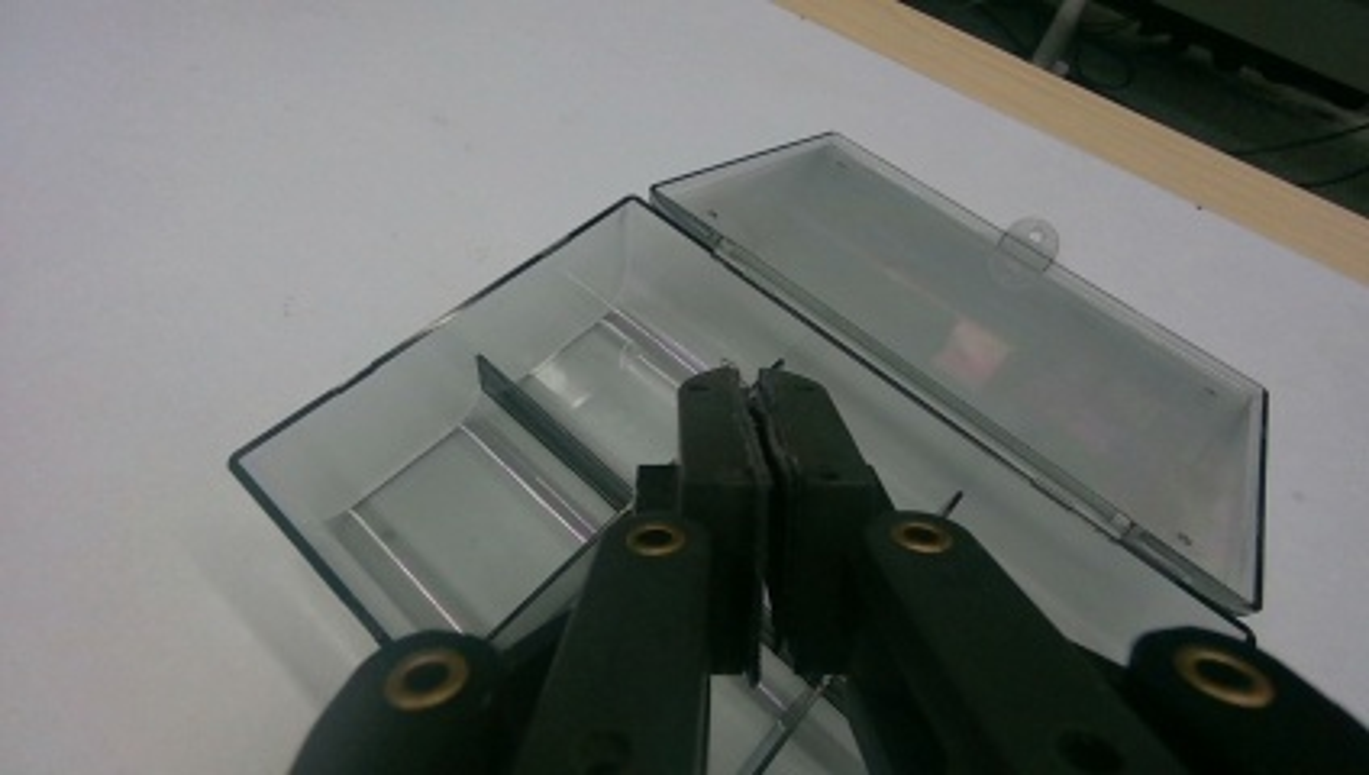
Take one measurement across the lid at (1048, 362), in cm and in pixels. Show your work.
True size ~ 19.7 cm
Edges: (763, 153), (1261, 518)
Size in pixels = sqrt((1261 - 763)**2 + (518 - 153)**2) = 617 px
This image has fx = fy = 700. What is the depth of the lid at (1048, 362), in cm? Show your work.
Distance = focal length * true size / size in pixels = 700 * 19.7 / 617 = 22.4 cm
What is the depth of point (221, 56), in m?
0.29
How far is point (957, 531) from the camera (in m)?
0.07
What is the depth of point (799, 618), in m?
0.08
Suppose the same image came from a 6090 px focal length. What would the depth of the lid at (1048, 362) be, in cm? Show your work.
Distance = focal length * true size / size in pixels = 6090 * 19.7 / 617 = 194.4 cm
